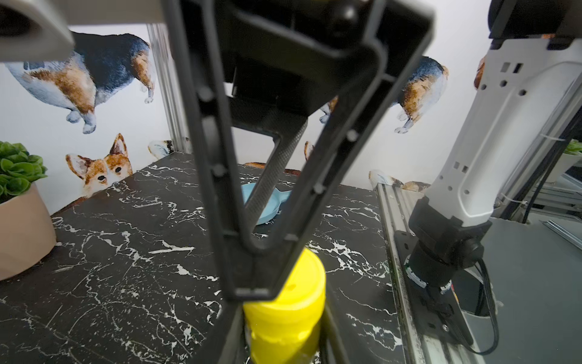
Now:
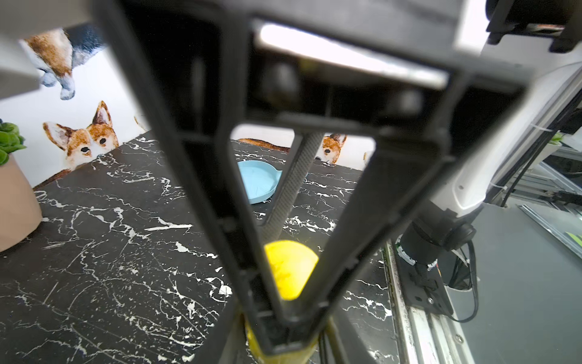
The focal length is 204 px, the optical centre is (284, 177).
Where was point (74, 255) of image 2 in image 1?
[80, 278]
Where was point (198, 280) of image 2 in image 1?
[196, 304]
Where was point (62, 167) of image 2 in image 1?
[80, 194]
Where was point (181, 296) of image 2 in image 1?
[178, 320]
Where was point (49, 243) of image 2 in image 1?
[59, 266]
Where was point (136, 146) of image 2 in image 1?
[148, 174]
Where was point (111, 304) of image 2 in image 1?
[109, 328]
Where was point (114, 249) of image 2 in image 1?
[118, 272]
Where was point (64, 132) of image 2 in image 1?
[84, 162]
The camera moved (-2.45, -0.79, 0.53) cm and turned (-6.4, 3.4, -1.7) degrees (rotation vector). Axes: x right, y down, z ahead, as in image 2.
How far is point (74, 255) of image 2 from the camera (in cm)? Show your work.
In image 1: (80, 278)
Lens distortion: small
With the camera's turn undone = (80, 278) rotated by (6.4, -3.4, 1.7) degrees = (62, 250)
Disparity in x = 62 - 74 = -12 px
Pixels from centre = 62 - 284 = -222 px
Depth = (focal length × move right - pixels from centre × move ahead) / disparity = (204 × (-2.45) - (-222) × 0.53) / (-12) = (-499.8 - (-117.66)) / (-12) = -382.14 / (-12) = 31.8 cm
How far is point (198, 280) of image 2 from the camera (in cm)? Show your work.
In image 1: (196, 304)
Lens distortion: small, but non-square pixels can throw off triangulation
Depth by eye ≈ 31.4 cm
